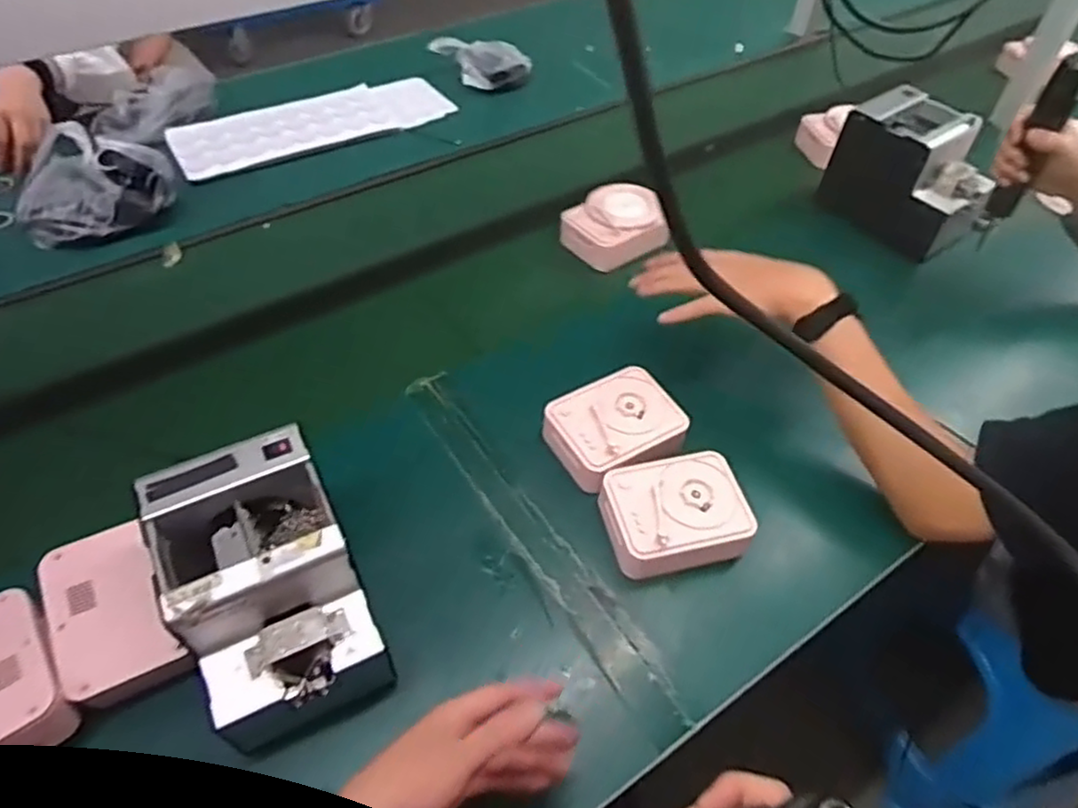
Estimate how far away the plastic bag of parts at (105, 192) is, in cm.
94.3
